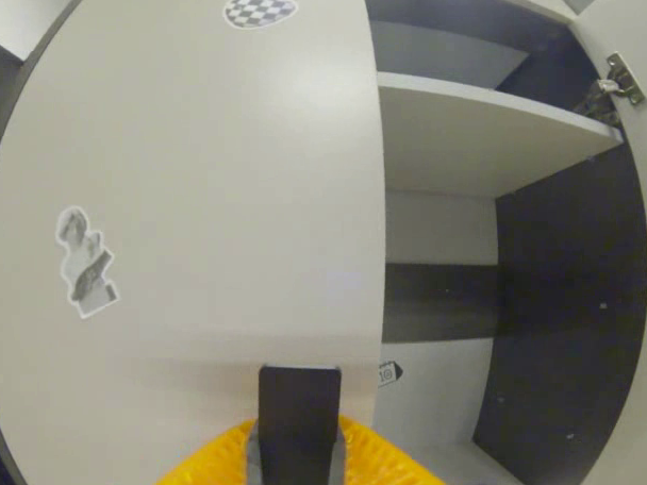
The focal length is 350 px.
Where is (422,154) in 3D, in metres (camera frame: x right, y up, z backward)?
(0.103, 0.101, -0.327)

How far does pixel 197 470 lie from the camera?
0.084 meters

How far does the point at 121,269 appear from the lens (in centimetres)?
15.4

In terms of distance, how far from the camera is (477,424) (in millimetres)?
445

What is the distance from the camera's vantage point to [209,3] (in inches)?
7.18

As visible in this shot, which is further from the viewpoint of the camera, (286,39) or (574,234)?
(574,234)

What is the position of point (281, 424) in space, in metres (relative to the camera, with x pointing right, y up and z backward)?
(-0.014, -0.078, -0.111)

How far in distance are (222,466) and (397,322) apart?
0.376 metres

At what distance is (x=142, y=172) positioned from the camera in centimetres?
16.2

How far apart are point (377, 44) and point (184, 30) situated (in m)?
0.269

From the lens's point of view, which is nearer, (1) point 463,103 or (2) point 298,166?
(2) point 298,166

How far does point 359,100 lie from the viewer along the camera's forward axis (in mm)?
184

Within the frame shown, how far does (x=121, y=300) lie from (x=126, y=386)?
2.18 inches

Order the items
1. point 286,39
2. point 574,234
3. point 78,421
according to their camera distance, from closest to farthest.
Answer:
point 78,421 < point 286,39 < point 574,234

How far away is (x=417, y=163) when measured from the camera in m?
0.352

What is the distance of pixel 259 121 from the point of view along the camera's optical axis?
17.4 cm

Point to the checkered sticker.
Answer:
[258,11]
